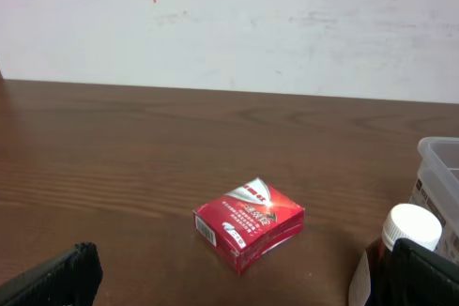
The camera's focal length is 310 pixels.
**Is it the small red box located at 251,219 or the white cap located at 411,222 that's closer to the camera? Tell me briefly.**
the white cap

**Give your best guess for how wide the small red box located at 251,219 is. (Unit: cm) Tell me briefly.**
8.5 cm wide.

